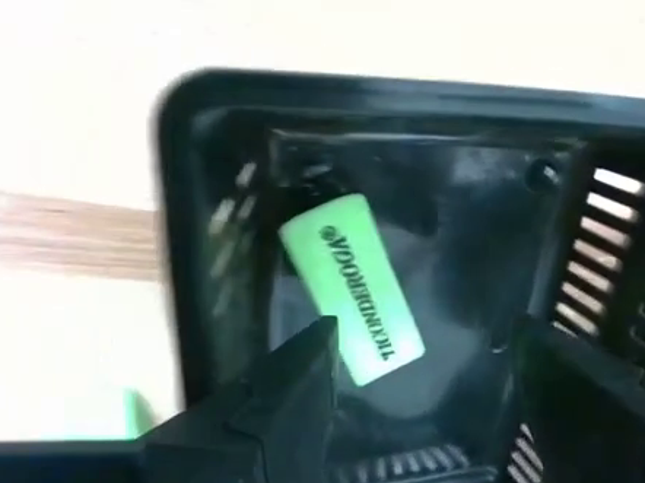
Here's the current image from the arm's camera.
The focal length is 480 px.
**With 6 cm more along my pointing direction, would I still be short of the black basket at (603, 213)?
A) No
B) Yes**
A

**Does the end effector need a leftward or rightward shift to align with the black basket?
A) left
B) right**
B

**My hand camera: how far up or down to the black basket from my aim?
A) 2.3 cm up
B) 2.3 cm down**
A

